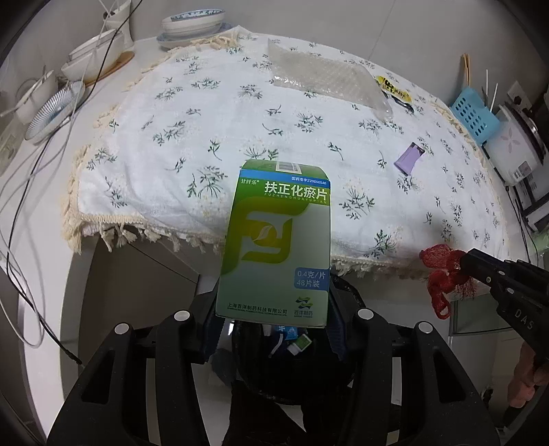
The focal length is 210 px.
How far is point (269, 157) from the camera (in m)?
0.220
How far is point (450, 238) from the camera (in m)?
0.217
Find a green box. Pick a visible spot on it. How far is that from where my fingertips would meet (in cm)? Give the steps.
Where the fingertips would meet: at (271, 280), depth ≈ 13.1 cm
Green box: at (275, 240), depth ≈ 9.2 cm
Ahead = object depth - fingertip depth = 9.2 - 13.1 = -3.9 cm
Right of the fingertips ≈ 0.2 cm
Down from the fingertips ≈ -2.8 cm
Total distance = sqrt(ahead^2 + right^2 + down^2) = sqrt((-3.9)^2 + 0.2^2 + (-2.8)^2) = 4.8 cm
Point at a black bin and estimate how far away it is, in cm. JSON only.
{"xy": [291, 370], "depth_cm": 42.1}
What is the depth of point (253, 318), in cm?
8.0
